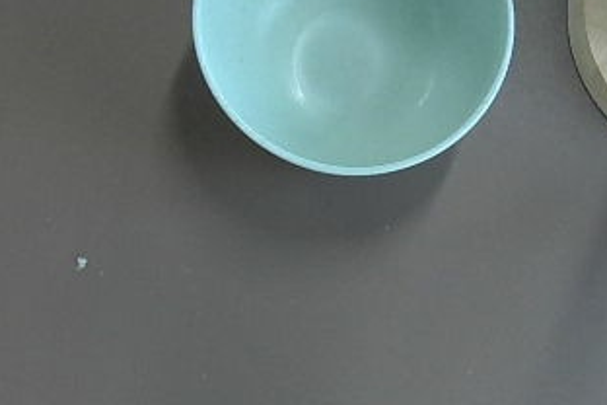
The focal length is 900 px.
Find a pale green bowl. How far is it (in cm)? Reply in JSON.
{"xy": [357, 14], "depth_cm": 42.0}
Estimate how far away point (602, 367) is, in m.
0.415
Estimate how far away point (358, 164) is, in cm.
37.5
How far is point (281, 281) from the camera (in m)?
0.414
